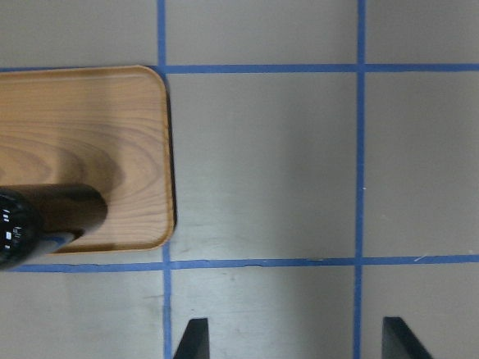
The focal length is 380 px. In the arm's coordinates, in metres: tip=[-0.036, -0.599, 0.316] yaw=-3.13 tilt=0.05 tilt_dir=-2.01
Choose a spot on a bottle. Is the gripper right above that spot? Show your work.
Bottle: at (44, 216)
Where the gripper would land: (269, 228)
Gap right in the picture ~ -0.206 m
Gap up in the picture ~ 0.032 m
Picture right, in the arm's axes = (cos(yaw), sin(yaw)) = (cos(-3.13), sin(-3.13)) = (-1.000, -0.012)
Picture up, in the arm's axes = (-sin(yaw), cos(yaw)) = (0.012, -1.000)
Move = gap right * picture right + gap up * picture up = -0.206 * (-1.000, -0.012) + 0.032 * (0.012, -1.000) = (0.206, -0.030) m
Goal = tip + move = (-0.036, -0.599) + (0.206, -0.030) = (0.170, -0.629) m
Distance to move = sqrt(0.206**2 + (-0.030)**2) = 0.208 m
Lined up (within 0.02 m)? 0.208 >= 0.02, so no
